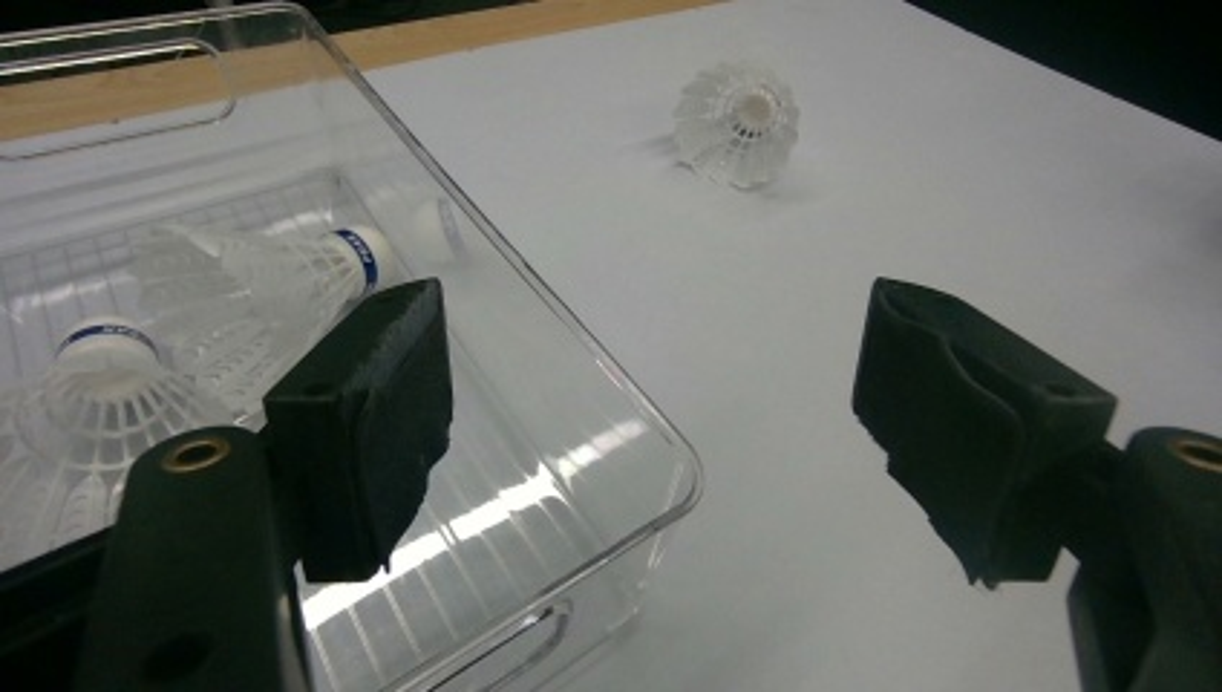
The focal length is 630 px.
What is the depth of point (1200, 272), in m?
0.333
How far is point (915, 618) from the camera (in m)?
0.193
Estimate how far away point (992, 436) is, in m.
0.074
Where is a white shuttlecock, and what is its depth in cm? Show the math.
Position in the image: (736, 111)
Opposite edges: (675, 125), (796, 125)
Span in pixels = 796 - 675 = 121 px
Actual span: about 6.2 cm
Depth = focal length * actual span / span in pixels = 630 * 6.2 / 121 = 32.3 cm
